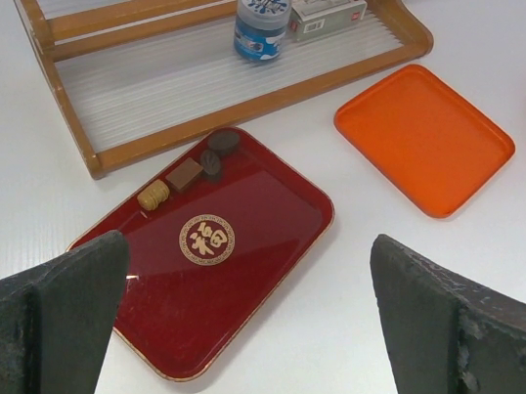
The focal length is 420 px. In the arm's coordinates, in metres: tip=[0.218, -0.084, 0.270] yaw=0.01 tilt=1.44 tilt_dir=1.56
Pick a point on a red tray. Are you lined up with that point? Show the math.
Red tray: pixel (189, 304)
Spot straight below the gripper: (209, 362)
Error right in the image ≈ -0.021 m
Error up in the image ≈ 0.052 m
Image right, in the arm's axes = (cos(yaw), sin(yaw)) = (cos(0.01), sin(0.01)) = (1.000, 0.010)
Image up, in the arm's axes = (-sin(yaw), cos(yaw)) = (-0.010, 1.000)
Move = error right × image right + error up × image up = -0.021 × (1.000, 0.010) + 0.052 × (-0.010, 1.000) = (-0.022, 0.052) m
Target = tip + move = (0.218, -0.084) + (-0.022, 0.052) = (0.196, -0.032) m
Length of the move = √((-0.022)² + 0.052²) = 0.056 m
Lined up (within 0.02 m)? 0.056 ≥ 0.02, so no
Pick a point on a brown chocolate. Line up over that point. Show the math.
Brown chocolate: pixel (187, 172)
Spot straight below the gripper: (209, 362)
Error right in the image ≈ -0.038 m
Error up in the image ≈ 0.188 m
Image right, in the arm's axes = (cos(yaw), sin(yaw)) = (cos(0.01), sin(0.01)) = (1.000, 0.010)
Image up, in the arm's axes = (-sin(yaw), cos(yaw)) = (-0.010, 1.000)
Move = error right × image right + error up × image up = -0.038 × (1.000, 0.010) + 0.188 × (-0.010, 1.000) = (-0.040, 0.188) m
Target = tip + move = (0.218, -0.084) + (-0.040, 0.188) = (0.178, 0.104) m
Length of the move = √((-0.040)² + 0.188²) = 0.192 m
Already lined up (within 0.02 m)? 0.192 ≥ 0.02, so no
